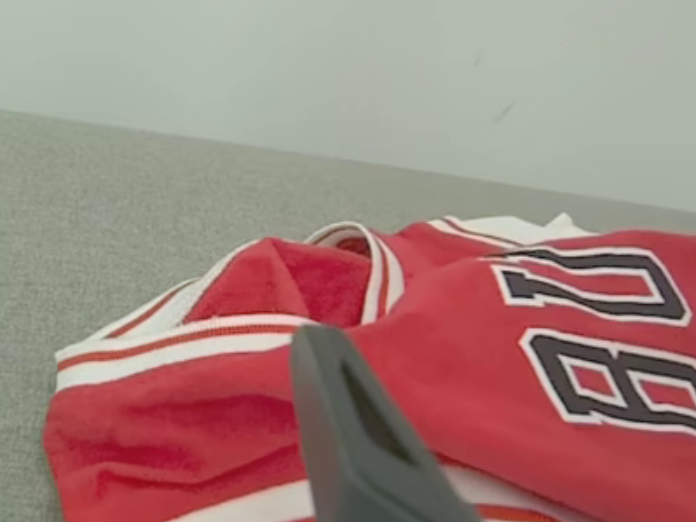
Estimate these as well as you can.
The distance from the camera to the spot at column 595, row 48 is 66.2 cm.
Comparing the spot at column 168, row 475 and the spot at column 204, row 210, the more distant object is the spot at column 204, row 210.
Between the spot at column 210, row 152 and the spot at column 16, row 482, the one that comes first in depth is the spot at column 16, row 482.
The z-distance from the camera to the spot at column 658, row 285 is 26.5 cm.
The camera is separated from the spot at column 445, row 514 by 8.0 cm.
